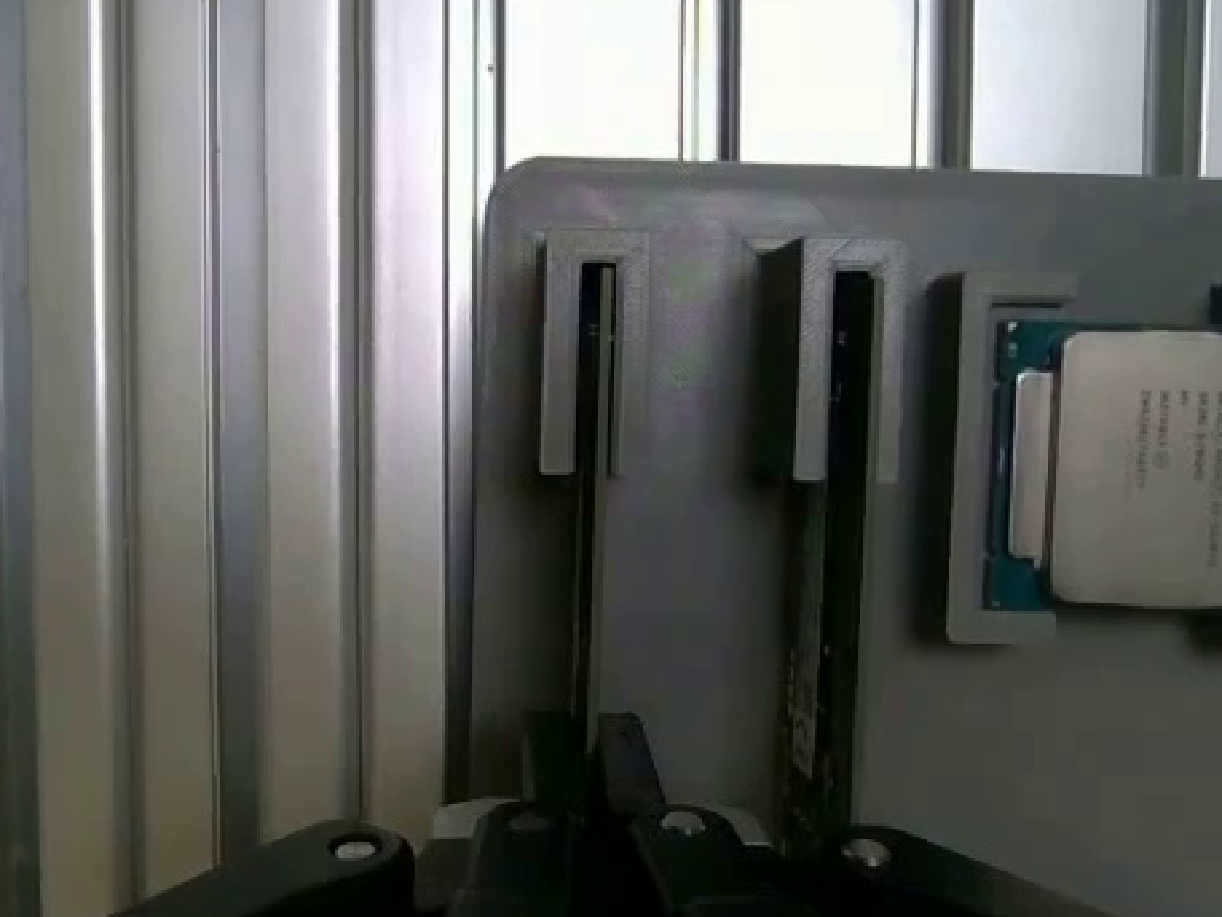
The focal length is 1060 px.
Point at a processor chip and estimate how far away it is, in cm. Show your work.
Location: (1161, 486)
Edge pixels: (1157, 606), (1165, 330)
Apparent span = √((1165 - 1157)² + (606 - 330)²) = 276 px
True span ≈ 4.2 cm
Distance = focal length · true span / apparent span = 1060 · 4.2 / 276 = 16.1 cm
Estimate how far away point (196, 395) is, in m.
0.179
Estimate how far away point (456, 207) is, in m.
0.178
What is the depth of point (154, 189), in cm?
17.8
